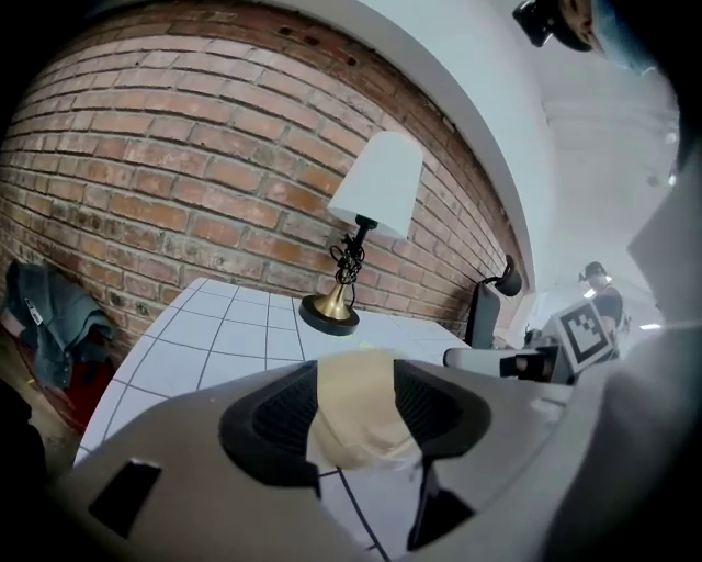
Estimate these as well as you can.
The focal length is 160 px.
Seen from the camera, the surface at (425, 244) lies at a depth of 52.7 centimetres.
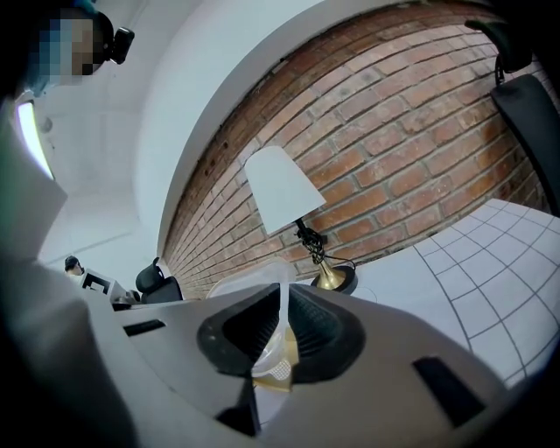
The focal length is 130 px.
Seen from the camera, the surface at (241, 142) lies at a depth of 45.8 centimetres.
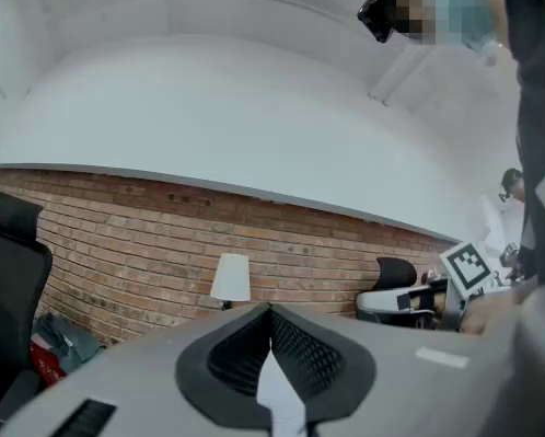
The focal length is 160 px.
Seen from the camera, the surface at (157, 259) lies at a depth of 65.2 centimetres.
